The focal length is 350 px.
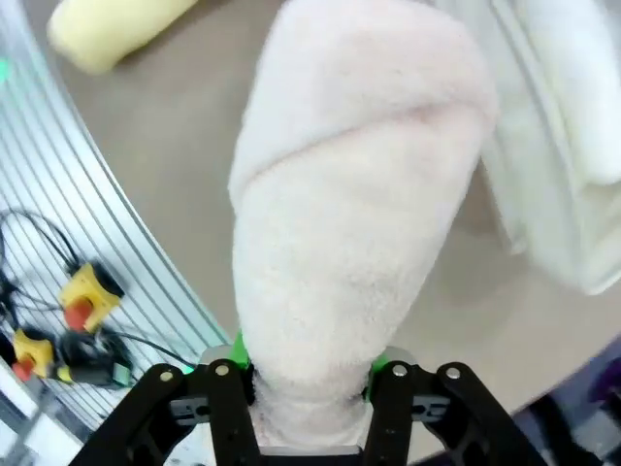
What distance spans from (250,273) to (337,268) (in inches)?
1.02

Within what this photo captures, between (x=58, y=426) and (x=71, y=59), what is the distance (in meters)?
0.738

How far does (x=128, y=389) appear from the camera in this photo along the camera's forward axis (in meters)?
0.516

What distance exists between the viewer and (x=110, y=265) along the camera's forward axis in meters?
0.488

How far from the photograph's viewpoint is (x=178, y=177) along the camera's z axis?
1.004ft

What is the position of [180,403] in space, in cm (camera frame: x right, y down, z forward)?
(-3.9, 4.9, 9.3)

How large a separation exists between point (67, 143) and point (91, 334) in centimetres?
31.9

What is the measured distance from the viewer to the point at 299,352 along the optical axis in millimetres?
101

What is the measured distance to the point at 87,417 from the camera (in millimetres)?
597

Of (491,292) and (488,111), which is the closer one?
(488,111)

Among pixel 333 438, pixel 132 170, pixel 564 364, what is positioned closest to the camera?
pixel 333 438

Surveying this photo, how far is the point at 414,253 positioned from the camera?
0.094 metres

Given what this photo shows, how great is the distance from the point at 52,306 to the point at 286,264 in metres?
0.620

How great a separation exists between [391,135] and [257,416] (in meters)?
0.102

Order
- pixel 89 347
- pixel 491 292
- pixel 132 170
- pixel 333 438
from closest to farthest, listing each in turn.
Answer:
pixel 333 438
pixel 132 170
pixel 491 292
pixel 89 347

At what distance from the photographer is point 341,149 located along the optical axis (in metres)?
0.084

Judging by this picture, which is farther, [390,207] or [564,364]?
[564,364]

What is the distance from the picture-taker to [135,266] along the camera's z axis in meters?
0.491

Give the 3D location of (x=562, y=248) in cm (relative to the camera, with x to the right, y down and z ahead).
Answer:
(21.0, 0.6, 24.3)

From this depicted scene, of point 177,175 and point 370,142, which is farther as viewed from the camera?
point 177,175

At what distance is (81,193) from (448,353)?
1.830 ft

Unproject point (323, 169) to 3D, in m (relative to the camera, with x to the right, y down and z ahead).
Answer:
(0.003, -0.018, 0.086)

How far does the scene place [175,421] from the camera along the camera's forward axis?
3.71 inches
